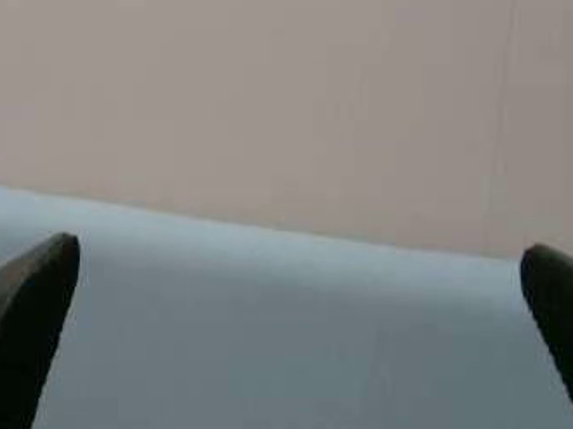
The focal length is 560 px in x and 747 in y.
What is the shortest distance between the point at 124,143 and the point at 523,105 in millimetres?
567

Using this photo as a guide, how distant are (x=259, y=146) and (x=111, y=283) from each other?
0.26m

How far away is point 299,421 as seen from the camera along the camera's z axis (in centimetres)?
72.4

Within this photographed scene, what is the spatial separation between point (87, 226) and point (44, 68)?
9.06 inches

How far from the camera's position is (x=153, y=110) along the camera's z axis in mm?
844

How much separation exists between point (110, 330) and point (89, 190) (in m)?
0.20

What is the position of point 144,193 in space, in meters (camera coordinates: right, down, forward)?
(-0.220, -0.024, 0.862)

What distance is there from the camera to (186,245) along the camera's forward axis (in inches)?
29.15

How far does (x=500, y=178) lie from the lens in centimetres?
78.2

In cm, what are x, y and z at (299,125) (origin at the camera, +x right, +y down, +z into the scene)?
(1.7, -9.4, 81.7)

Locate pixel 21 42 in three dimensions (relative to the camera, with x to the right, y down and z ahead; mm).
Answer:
(-411, -199, 859)

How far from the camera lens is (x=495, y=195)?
0.79 meters

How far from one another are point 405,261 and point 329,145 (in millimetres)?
176

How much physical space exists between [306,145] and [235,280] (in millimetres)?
192

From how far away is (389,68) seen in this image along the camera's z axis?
78.8 centimetres

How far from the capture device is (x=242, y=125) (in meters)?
0.83

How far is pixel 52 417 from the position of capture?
2.574 ft

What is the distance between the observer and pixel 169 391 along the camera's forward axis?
0.75 metres
